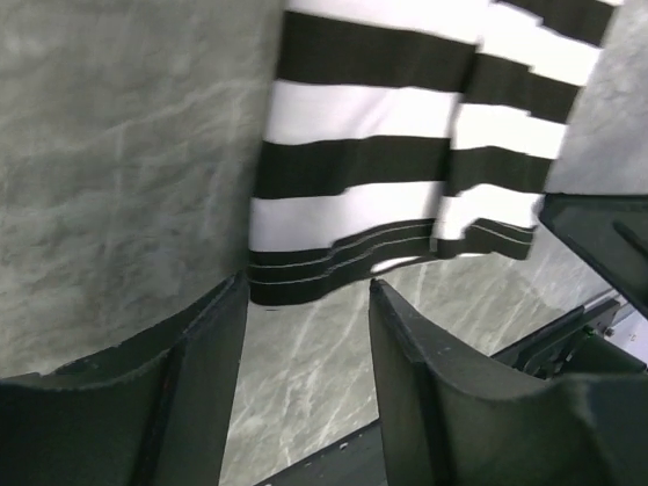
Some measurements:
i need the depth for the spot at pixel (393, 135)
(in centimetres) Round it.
about 17 cm

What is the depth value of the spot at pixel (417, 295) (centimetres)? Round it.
about 25 cm

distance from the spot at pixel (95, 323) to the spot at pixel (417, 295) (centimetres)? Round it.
about 16 cm

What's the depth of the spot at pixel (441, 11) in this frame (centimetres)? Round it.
about 16 cm

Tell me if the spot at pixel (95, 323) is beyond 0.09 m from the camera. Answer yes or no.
yes

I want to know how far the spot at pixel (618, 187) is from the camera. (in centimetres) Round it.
about 36 cm

